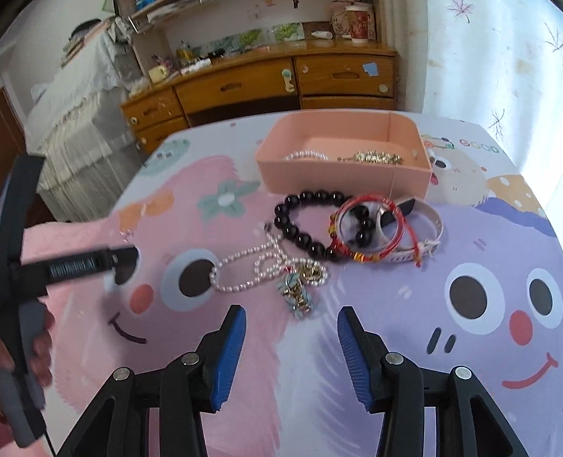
Depth of the charm seen at (298,294) from the viewer? Roughly is fine.
Answer:
Looking through the camera, the charm seen at (298,294) is about 0.18 meters away.
Camera-wise, the pink tray seen at (343,172) or the spot at pixel (245,57), which is closer?
Answer:
Looking at the pink tray seen at (343,172) and the spot at pixel (245,57), what sits nearer the lens is the pink tray seen at (343,172).
delta depth the spot at pixel (149,225) vs the spot at pixel (258,287)? Roughly is fine.
Answer:
From the viewpoint, the spot at pixel (149,225) is farther than the spot at pixel (258,287) by approximately 0.09 meters.
Pick the nearer of the spot at pixel (287,434) and the spot at pixel (96,312).
Answer:
From the camera's viewpoint, the closer of the spot at pixel (287,434) and the spot at pixel (96,312) is the spot at pixel (287,434).
For this photo, is the spot at pixel (471,263) or the spot at pixel (284,135) closer to the camera?
Answer:
Depth-wise, of the spot at pixel (471,263) and the spot at pixel (284,135), the nearer is the spot at pixel (471,263).
